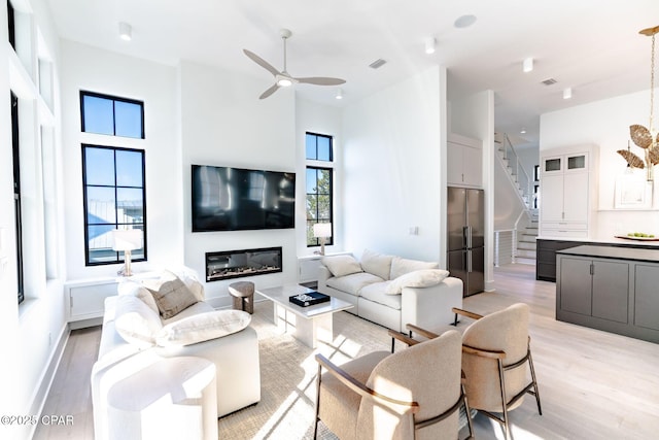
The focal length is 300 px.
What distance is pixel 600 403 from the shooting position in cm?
236

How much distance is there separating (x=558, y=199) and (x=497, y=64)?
3665mm

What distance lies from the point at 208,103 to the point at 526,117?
22.9 feet

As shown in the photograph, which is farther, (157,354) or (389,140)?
(389,140)

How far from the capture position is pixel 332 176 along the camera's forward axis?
657 cm

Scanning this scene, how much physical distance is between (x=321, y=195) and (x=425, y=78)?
114 inches

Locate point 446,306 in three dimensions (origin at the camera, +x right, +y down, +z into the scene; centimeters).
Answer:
(148, 110, 386)

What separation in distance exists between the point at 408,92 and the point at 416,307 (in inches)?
139

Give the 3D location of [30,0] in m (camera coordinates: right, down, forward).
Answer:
(-2.55, -1.87, 2.59)

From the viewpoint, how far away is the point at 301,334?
3.50 m

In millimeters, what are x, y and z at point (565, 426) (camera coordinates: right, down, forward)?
(1641, 1430, 2111)

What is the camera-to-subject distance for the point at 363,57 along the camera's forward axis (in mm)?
4348

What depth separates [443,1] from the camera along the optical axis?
313 cm

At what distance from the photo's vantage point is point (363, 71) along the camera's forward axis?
4812 mm

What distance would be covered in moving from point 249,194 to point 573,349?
467 centimetres

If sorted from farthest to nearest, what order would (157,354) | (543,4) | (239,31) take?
(239,31), (543,4), (157,354)

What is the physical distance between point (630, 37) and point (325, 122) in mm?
4627

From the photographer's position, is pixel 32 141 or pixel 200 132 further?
pixel 200 132

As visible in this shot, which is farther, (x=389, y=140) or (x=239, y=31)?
(x=389, y=140)

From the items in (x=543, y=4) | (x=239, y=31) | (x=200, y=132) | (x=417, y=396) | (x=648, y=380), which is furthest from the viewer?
(x=200, y=132)

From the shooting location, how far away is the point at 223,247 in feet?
16.0

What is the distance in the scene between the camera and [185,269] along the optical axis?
4102mm

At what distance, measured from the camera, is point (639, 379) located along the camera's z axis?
8.77ft
